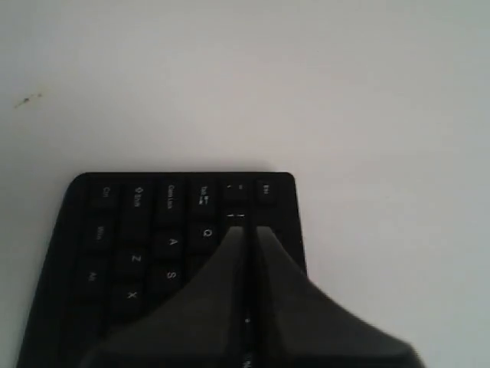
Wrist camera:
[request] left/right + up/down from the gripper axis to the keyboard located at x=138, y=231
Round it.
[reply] 6 centimetres to the left; 3 centimetres down
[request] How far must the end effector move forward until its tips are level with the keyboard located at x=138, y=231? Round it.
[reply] Roughly 9 centimetres
